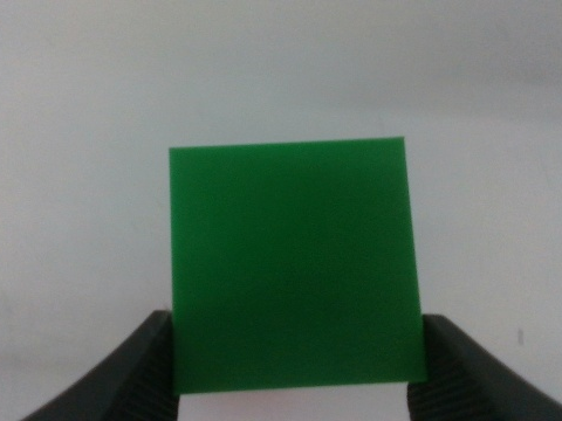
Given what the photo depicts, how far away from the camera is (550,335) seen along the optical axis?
303mm

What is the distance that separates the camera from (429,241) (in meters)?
0.312

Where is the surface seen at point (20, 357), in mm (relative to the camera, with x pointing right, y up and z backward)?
(-145, -82, -292)

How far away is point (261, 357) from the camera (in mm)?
107

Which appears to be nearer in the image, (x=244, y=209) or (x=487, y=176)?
(x=244, y=209)

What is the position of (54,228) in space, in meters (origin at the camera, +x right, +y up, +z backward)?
(-0.132, -0.011, -0.305)

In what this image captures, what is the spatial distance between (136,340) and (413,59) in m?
0.283

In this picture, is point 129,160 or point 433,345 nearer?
point 433,345

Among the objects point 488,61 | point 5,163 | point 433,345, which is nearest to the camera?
point 433,345

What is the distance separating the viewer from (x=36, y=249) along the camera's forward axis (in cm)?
30.3

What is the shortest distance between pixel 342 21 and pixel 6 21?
0.210 m

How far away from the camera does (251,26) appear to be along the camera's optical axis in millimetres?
333

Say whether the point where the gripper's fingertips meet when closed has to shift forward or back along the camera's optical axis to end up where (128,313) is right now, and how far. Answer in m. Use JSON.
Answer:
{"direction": "forward", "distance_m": 0.179}

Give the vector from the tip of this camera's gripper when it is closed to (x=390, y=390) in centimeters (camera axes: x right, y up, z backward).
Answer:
(5.8, -6.8, -17.8)

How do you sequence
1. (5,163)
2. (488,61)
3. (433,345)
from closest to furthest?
1. (433,345)
2. (5,163)
3. (488,61)

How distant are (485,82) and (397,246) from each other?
26.0 cm

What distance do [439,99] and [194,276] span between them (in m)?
0.261

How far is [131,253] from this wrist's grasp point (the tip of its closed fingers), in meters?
0.204

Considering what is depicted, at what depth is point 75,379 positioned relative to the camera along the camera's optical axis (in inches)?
11.43

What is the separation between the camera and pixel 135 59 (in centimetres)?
32.5

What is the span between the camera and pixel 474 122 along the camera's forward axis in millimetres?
327

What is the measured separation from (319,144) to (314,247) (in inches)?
0.88

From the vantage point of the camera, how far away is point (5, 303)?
11.68 inches

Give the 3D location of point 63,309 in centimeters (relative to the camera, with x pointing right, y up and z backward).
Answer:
(-12.3, -5.6, -29.7)

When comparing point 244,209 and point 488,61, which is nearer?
point 244,209

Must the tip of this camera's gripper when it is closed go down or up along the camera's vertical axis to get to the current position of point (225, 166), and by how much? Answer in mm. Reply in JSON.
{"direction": "up", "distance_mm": 41}

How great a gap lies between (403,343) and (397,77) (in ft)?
0.826
